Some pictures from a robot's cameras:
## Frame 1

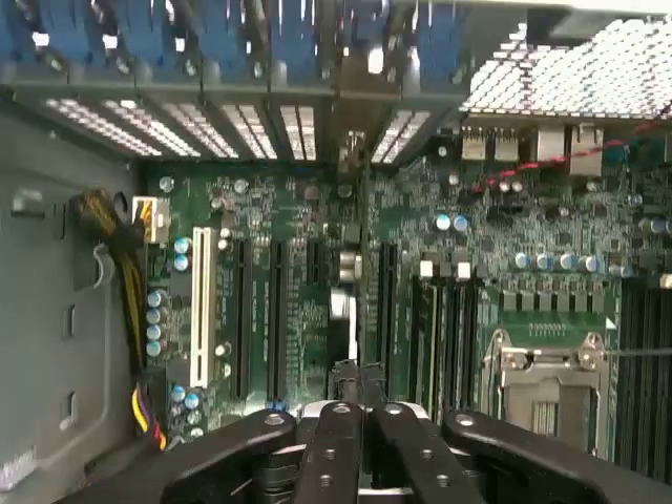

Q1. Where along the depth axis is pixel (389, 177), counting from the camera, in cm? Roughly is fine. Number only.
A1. 24

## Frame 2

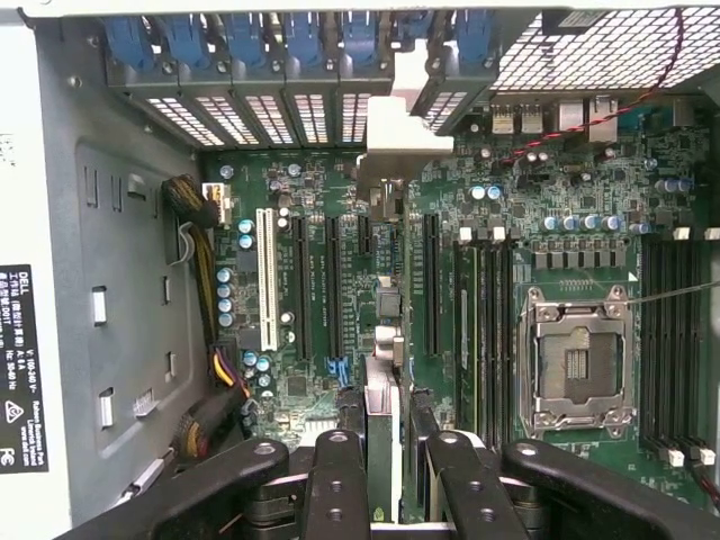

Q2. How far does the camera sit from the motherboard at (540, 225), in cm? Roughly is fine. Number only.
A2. 28

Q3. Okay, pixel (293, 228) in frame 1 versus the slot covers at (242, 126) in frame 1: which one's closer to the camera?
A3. slot covers at (242, 126) in frame 1

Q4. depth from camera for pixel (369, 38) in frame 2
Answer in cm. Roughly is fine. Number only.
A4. 16

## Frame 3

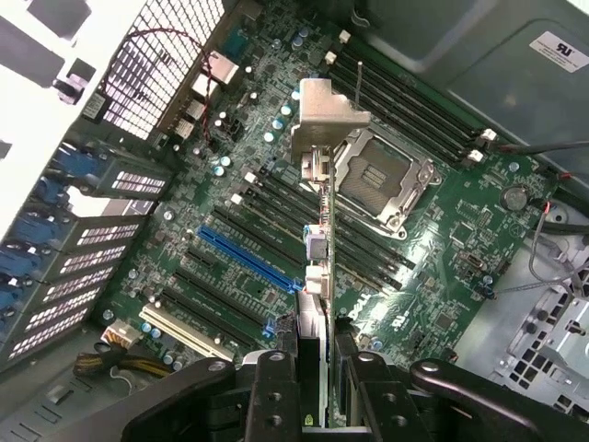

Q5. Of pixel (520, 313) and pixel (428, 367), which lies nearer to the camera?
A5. pixel (428, 367)

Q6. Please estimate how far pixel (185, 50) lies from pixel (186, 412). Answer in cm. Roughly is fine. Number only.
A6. 23

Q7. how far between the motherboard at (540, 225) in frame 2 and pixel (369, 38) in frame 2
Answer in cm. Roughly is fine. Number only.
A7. 18

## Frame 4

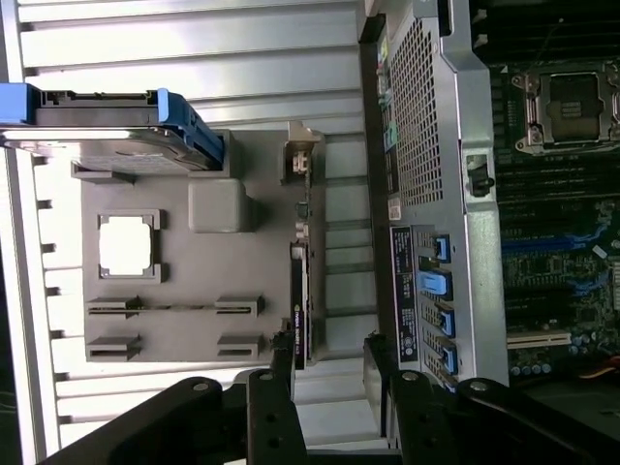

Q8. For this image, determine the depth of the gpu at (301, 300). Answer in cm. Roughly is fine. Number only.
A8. 27

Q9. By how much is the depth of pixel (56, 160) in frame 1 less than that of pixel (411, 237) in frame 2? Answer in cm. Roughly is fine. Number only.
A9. 12

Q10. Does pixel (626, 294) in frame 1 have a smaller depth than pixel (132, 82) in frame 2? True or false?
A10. false

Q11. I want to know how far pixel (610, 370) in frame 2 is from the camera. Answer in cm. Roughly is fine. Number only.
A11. 29

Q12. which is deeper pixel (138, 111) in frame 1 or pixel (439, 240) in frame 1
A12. pixel (439, 240) in frame 1

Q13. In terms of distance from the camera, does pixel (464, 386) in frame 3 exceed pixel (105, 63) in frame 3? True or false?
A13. false

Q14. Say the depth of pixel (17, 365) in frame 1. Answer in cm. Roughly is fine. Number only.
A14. 15

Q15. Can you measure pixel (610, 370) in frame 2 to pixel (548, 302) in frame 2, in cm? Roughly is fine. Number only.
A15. 6

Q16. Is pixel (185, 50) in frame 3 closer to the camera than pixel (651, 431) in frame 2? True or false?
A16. true

